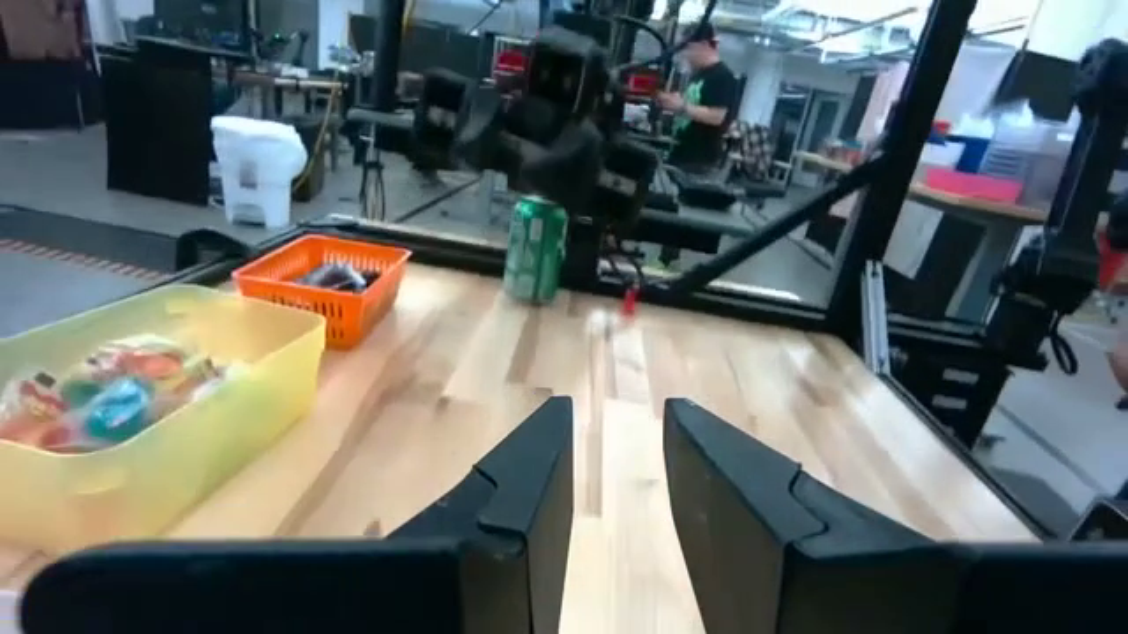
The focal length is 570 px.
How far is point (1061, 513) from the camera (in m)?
2.028
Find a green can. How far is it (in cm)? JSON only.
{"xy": [538, 226], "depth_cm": 64.5}
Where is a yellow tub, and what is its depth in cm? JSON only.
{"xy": [111, 493], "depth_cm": 25.1}
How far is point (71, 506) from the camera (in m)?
0.246
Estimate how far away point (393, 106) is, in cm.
111.8
